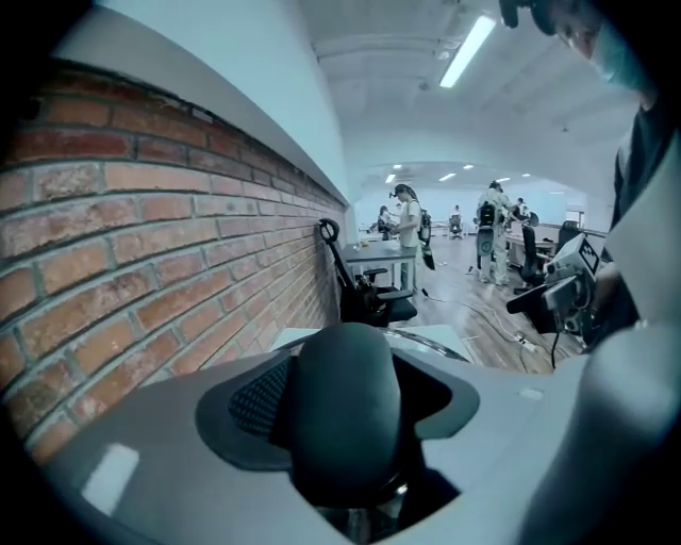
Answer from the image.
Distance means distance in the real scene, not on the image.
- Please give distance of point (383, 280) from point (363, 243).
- Somewhere around 96.3 centimetres.
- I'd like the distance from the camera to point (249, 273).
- Close to 43.8 centimetres.
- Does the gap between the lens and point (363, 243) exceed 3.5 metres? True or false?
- False.
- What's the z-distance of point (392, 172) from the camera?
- 446.6 centimetres, roughly.
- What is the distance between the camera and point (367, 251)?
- That's 191.0 centimetres.
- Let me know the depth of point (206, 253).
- I'd say 29.8 centimetres.
